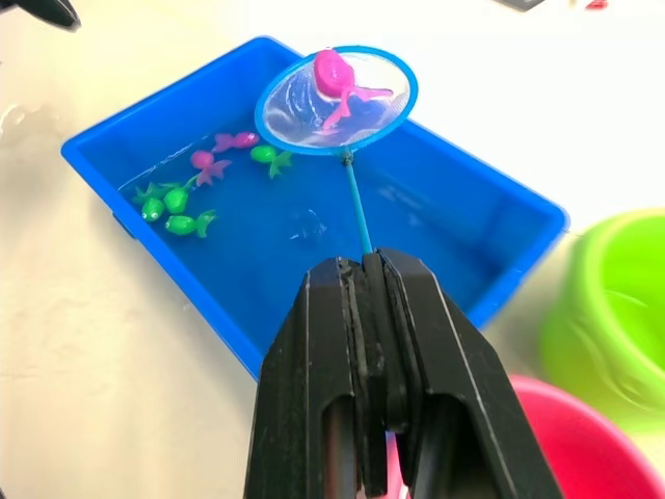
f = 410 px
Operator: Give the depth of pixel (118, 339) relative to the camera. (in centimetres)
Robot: 28.7 centimetres
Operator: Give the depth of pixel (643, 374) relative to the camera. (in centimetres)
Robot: 17.5 centimetres
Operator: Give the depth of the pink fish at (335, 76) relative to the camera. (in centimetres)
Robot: 19.2 centimetres
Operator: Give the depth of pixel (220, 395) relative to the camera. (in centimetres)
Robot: 26.1 centimetres
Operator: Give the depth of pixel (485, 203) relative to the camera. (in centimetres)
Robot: 26.7 centimetres
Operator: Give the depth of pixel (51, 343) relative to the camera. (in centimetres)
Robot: 28.7 centimetres
